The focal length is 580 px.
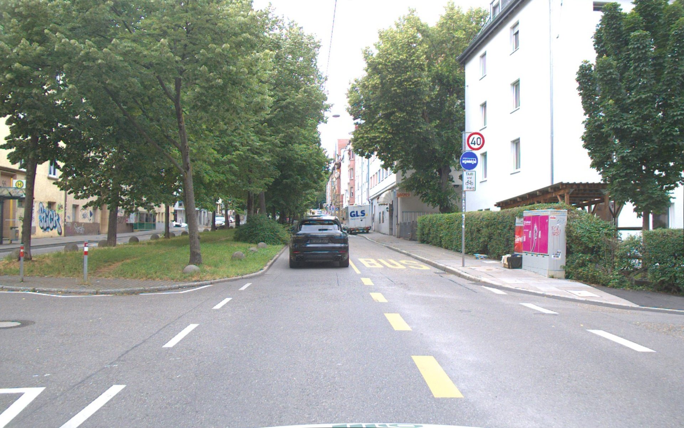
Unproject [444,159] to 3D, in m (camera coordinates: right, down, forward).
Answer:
(6.63, -3.32, 39.21)

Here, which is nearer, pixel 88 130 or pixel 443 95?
pixel 88 130

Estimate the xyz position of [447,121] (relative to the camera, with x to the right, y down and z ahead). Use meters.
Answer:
(7.14, -6.07, 40.92)

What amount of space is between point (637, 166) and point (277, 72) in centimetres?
966

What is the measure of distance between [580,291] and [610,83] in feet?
18.0

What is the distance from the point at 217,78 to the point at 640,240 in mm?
10897

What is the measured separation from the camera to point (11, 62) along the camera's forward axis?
1189cm

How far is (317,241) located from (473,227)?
877 centimetres

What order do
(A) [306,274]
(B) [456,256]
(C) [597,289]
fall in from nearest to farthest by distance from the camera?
1. (C) [597,289]
2. (A) [306,274]
3. (B) [456,256]

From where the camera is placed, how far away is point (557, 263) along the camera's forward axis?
52.0 ft

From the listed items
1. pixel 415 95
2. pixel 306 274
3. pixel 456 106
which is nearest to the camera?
pixel 306 274

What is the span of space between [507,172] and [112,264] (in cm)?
1995

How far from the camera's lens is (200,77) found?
13.1 meters

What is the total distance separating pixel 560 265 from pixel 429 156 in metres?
26.2

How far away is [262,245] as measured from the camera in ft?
85.7

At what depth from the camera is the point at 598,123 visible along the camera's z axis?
1638cm

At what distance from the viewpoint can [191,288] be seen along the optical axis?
13756 millimetres

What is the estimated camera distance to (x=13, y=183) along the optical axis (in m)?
35.1

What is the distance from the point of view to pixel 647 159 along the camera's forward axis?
49.5ft

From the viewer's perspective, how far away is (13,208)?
35.1 metres

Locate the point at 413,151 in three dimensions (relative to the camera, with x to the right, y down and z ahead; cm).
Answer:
(505, -435, 4404)

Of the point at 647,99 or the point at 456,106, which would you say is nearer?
the point at 647,99

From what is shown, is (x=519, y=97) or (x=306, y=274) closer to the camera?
(x=306, y=274)
